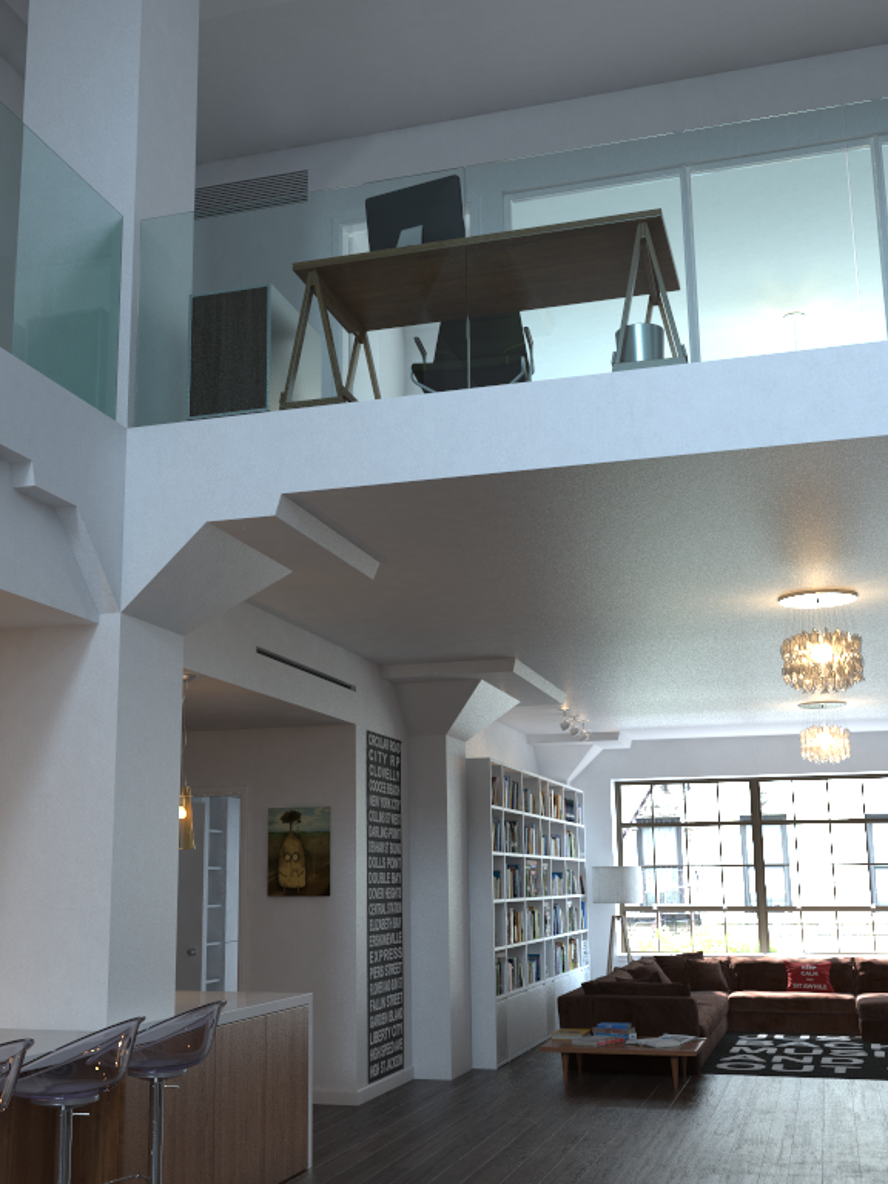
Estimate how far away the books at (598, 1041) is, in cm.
993.5
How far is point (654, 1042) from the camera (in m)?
9.790
